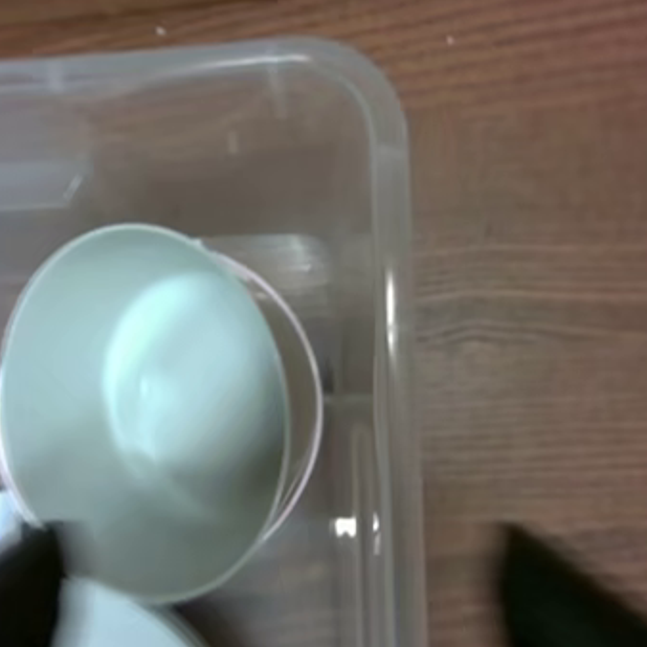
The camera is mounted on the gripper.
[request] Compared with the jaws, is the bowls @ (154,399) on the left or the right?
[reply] left
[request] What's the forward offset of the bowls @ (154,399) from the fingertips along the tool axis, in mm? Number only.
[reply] 148
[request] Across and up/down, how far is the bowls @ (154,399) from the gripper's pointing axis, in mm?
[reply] left: 49 / down: 60
